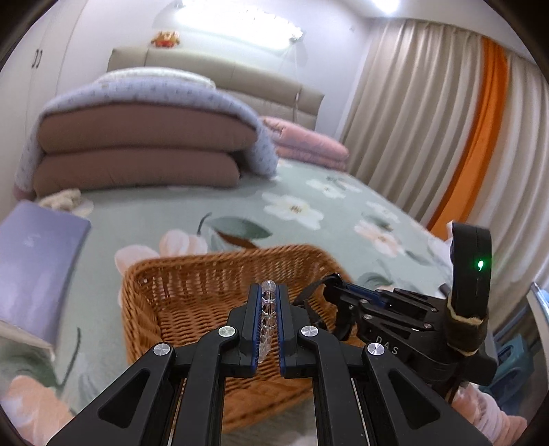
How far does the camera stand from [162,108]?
0.40 meters

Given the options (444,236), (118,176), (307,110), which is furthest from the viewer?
(307,110)

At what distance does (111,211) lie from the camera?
1.152ft

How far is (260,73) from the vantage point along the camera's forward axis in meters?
1.33

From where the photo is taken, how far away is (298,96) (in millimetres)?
1590

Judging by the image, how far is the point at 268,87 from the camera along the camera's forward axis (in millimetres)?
1423

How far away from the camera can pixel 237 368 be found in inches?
2.60

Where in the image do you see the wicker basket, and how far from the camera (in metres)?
[178, 295], 0.237 metres

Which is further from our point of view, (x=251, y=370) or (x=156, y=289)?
(x=156, y=289)

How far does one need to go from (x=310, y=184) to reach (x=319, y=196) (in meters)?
0.12

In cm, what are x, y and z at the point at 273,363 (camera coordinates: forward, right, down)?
(20.4, 0.3, 14.2)

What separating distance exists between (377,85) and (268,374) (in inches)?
95.75

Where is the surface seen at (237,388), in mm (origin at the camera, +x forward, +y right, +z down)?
(170, -33, 155)

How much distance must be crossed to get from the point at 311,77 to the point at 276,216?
6.291 ft

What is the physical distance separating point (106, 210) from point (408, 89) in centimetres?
224.8

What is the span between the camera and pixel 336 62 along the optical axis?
5.299ft

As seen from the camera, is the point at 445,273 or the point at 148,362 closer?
the point at 148,362

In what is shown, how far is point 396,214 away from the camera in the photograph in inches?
39.86
